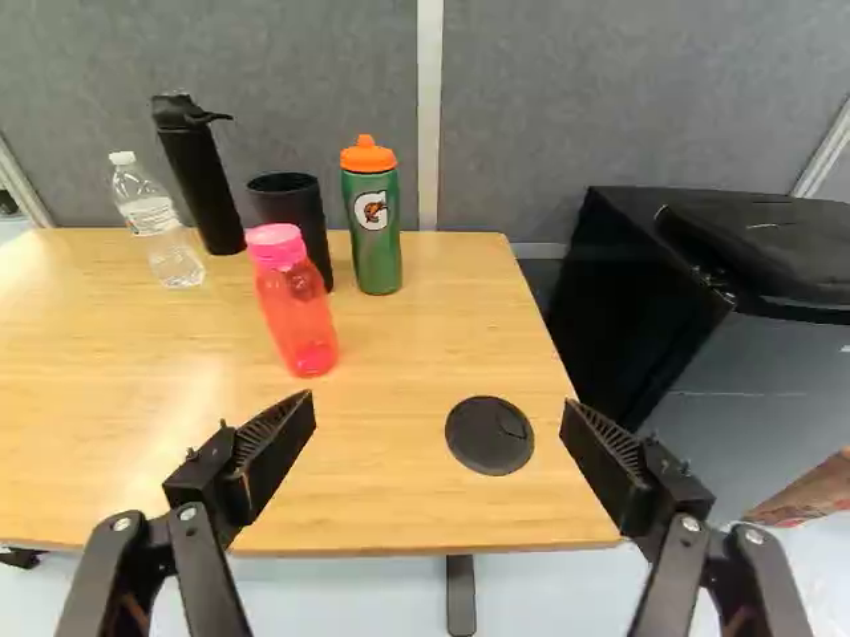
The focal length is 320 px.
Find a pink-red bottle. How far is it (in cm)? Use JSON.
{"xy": [296, 304], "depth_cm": 32.9}
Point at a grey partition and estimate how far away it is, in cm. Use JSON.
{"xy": [638, 94], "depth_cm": 59.4}
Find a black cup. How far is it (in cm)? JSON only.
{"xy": [288, 203], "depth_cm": 41.2}
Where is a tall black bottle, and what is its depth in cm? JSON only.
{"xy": [201, 178], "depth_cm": 52.9}
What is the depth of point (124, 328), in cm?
45.3
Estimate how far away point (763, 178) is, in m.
0.699
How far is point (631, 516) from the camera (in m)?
0.117
